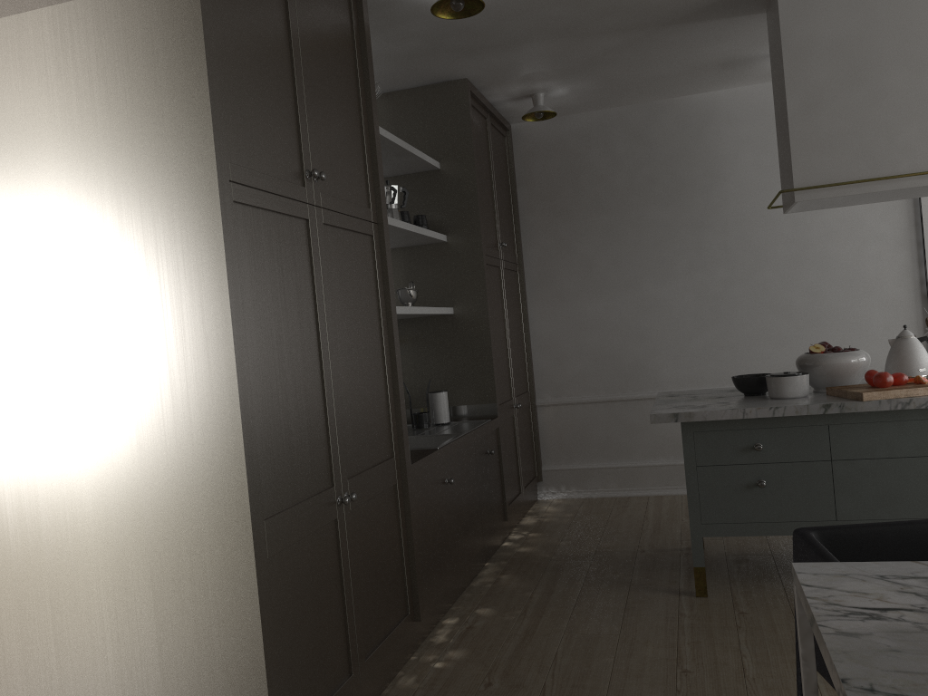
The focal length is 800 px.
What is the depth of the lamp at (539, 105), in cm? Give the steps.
Opposite edges: (522, 115), (556, 115)
Real size ~ 18.8 cm
Apparent size = 556 - 522 = 34 px
Distance from the camera = focal length * real size / apparent size = 800 * 18.8 / 34 = 442.4 cm
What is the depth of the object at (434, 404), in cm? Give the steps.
Opposite edges: (429, 382), (435, 426)
Real size ~ 21.6 cm
Apparent size = sqrt((435 - 429)**2 + (426 - 382)**2) = 44 px
Distance from the camera = focal length * real size / apparent size = 800 * 21.6 / 44 = 392.7 cm
